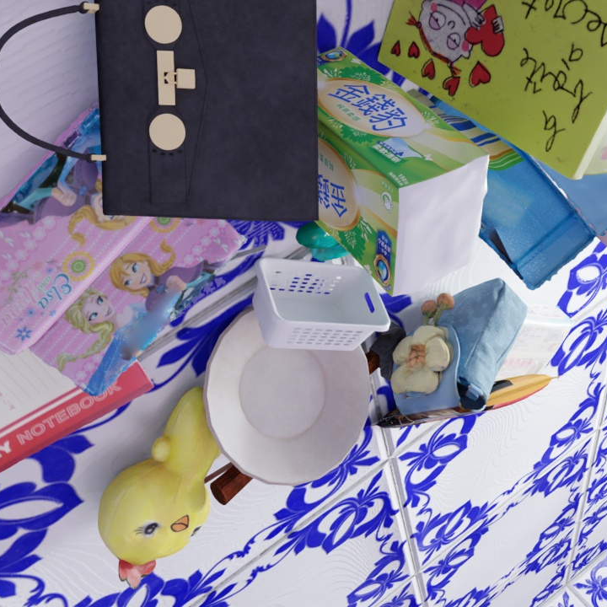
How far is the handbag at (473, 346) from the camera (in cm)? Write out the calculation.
Opposite edges: (501, 279), (424, 413)
Physical span ≈ 18.1 cm
Span in the image = √((501 - 424)² + (413 - 279)²) = 155 px
Focal length ≈ 770 px
Distance from the camera = focal length × physical span / span in the image = 770 × 18.1 / 155 = 89.9 cm
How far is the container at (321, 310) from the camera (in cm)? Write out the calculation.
Opposite edges: (252, 303), (388, 314)
Physical span ≈ 13.2 cm
Span in the image = √((388 - 252)² + (314 - 303)²) = 136 px
Distance from the camera = focal length × physical span / span in the image = 770 × 13.2 / 136 = 74.7 cm
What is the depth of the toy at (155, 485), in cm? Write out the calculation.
Opposite edges: (200, 387), (130, 587)
Physical span ≈ 21.5 cm
Span in the image = √((200 - 130)² + (587 - 387)²) = 212 px
Distance from the camera = focal length × physical span / span in the image = 770 × 21.5 / 212 = 78.1 cm
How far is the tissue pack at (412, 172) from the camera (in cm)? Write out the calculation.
Opposite edges: (386, 77), (387, 293)
Physical span ≈ 16.8 cm
Span in the image = √((387 - 386)² + (293 - 77)²) = 216 px
Distance from the camera = focal length × physical span / span in the image = 770 × 16.8 / 216 = 59.9 cm
